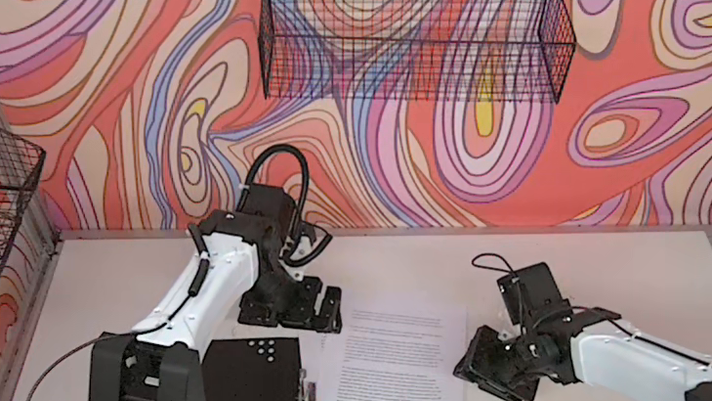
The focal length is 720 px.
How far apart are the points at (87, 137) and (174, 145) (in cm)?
13.3
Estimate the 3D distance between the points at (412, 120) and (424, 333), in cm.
33.4
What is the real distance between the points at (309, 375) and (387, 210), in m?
0.362
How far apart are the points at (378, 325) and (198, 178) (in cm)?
39.0
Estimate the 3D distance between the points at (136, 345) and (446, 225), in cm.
75.6
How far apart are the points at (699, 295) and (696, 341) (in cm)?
9.8
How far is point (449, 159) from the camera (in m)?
1.180
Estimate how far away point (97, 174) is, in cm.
117.8
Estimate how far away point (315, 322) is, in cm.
93.9
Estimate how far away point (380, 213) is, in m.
1.264
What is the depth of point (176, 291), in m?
0.685
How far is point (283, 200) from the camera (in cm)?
89.0
